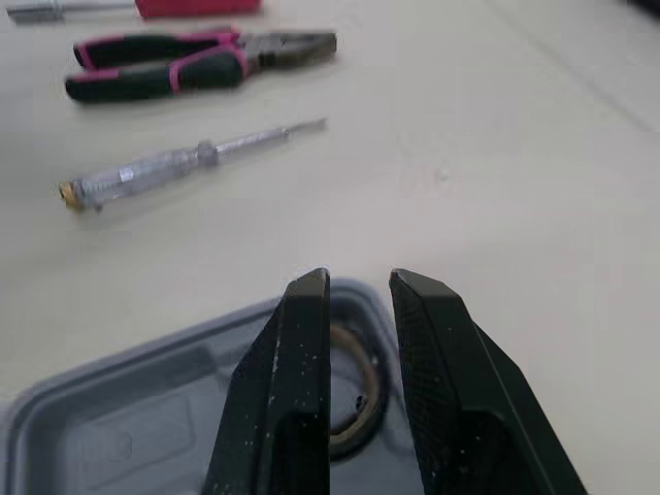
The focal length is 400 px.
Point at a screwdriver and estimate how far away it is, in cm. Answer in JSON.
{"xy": [88, 191], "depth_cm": 17.8}
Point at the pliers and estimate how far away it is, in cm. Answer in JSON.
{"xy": [213, 59], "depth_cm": 21.4}
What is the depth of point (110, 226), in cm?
18.4
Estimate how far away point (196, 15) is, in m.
0.274
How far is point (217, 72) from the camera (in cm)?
21.5
